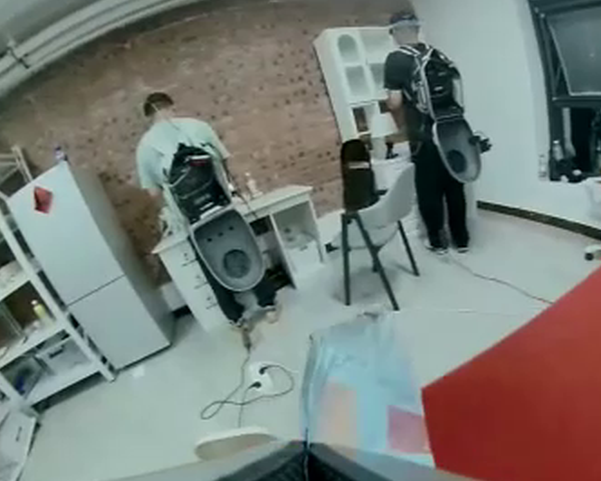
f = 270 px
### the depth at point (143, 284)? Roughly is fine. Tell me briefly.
Looks like 2.0 meters.

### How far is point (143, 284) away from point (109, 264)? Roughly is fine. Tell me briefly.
Just about 0.4 meters.

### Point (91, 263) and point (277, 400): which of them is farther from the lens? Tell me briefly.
Probably point (91, 263).

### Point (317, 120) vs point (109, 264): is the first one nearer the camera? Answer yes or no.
no

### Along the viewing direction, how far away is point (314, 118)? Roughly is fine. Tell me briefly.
2.5 meters or so.

